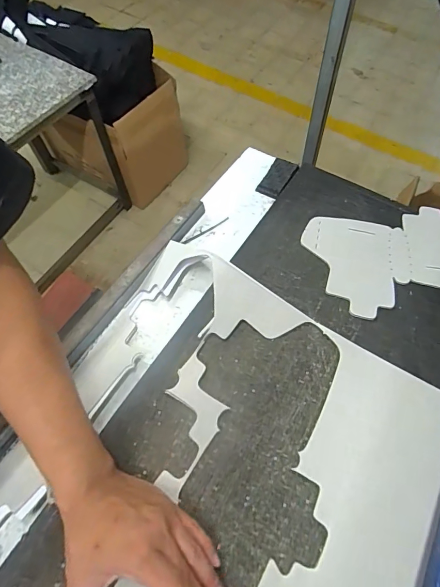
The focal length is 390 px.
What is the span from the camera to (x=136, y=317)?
58.5 cm

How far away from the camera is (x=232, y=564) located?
0.437 meters

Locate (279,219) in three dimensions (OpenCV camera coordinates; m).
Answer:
(0.096, -0.122, 0.612)

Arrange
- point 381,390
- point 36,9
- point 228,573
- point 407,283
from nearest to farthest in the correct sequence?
point 228,573, point 381,390, point 407,283, point 36,9

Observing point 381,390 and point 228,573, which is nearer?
point 228,573

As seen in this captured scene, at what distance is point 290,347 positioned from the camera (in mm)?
522

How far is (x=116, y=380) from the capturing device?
537mm

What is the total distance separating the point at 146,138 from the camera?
165.1 centimetres

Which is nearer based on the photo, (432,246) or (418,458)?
(418,458)

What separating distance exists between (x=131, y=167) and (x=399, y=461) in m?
1.522

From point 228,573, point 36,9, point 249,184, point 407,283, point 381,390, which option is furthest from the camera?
point 36,9

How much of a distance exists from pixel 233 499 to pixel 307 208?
404mm

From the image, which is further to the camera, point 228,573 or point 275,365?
point 275,365

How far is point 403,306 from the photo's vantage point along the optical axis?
53.2 centimetres

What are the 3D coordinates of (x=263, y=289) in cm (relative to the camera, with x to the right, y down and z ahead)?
(6.2, -1.0, 54.8)

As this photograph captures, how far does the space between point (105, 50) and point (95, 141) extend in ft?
1.238

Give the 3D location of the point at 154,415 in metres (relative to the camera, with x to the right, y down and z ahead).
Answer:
(-0.073, 0.135, 0.500)

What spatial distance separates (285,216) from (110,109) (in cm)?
113.7

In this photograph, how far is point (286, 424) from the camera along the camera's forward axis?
0.484 metres

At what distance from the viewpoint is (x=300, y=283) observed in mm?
561

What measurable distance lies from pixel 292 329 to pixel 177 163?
173.7cm

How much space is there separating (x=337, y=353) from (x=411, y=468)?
14.2 cm

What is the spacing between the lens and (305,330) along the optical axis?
1.727 feet
